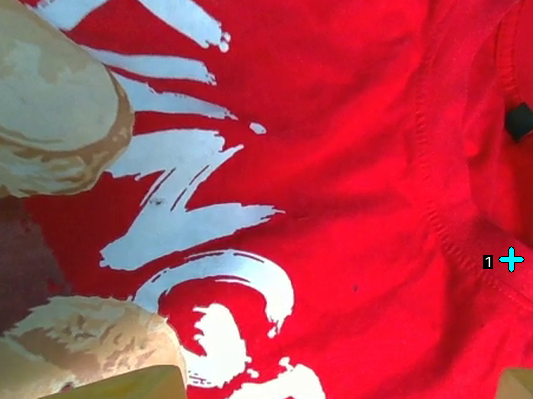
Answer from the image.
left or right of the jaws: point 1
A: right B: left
A

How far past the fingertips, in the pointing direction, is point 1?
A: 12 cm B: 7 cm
A

